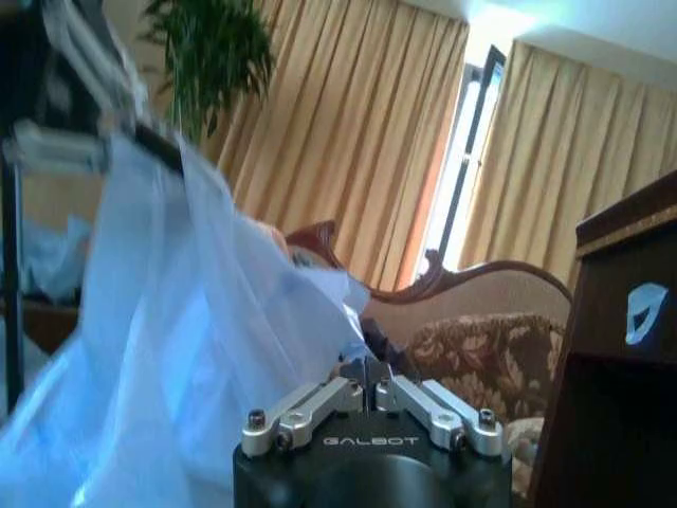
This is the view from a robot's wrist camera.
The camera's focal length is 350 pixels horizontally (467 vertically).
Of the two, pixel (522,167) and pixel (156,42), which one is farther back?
pixel (522,167)

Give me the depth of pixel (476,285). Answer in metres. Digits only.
1.86

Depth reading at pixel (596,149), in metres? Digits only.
2.42

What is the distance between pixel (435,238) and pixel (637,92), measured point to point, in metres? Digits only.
1.63

